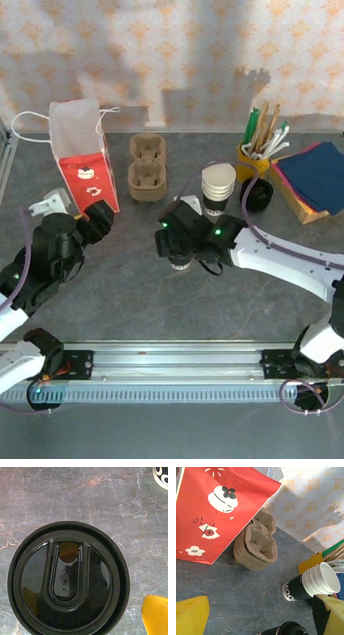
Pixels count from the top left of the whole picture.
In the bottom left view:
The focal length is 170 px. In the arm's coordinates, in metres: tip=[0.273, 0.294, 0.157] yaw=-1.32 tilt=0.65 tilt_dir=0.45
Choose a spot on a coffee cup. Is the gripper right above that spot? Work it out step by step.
Coffee cup: at (68, 581)
Where the gripper would land: (66, 597)
Gap right in the picture: about 0.001 m
Gap up in the picture: about 0.009 m
Picture right, in the arm's axes = (cos(yaw), sin(yaw)) = (cos(-1.32), sin(-1.32)) = (0.248, -0.969)
Picture up, in the arm's axes = (-sin(yaw), cos(yaw)) = (0.969, 0.248)
Move = gap right * picture right + gap up * picture up = 0.001 * (0.248, -0.969) + 0.009 * (0.969, 0.248) = (0.009, 0.001) m
Target = tip + move = (0.273, 0.294) + (0.009, 0.001) = (0.282, 0.295) m
Length of the move = sqrt(0.009^2 + 0.001^2) = 0.009 m
Lined up (within 0.02 m)? 0.009 < 0.02, so yes
